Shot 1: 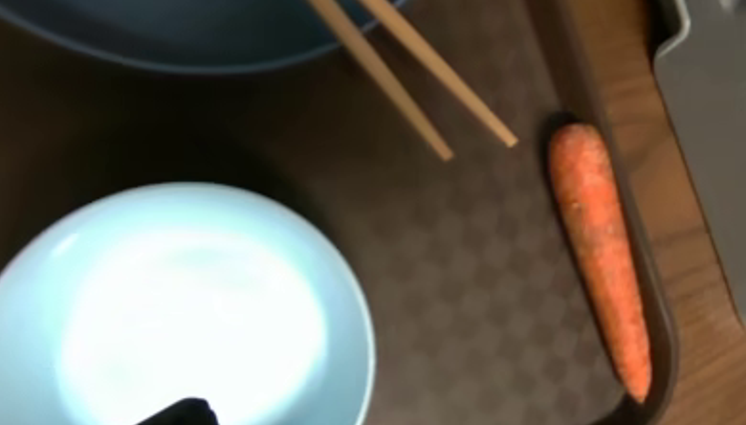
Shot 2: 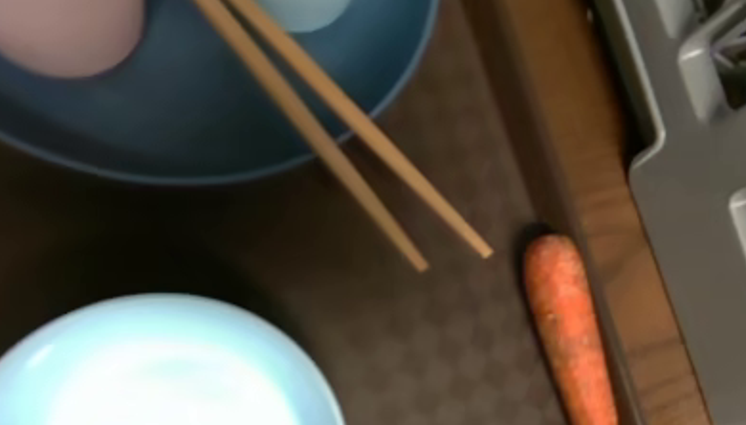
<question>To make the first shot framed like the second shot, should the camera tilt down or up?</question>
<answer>up</answer>
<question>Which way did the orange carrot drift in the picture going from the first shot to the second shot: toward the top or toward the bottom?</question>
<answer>toward the bottom</answer>
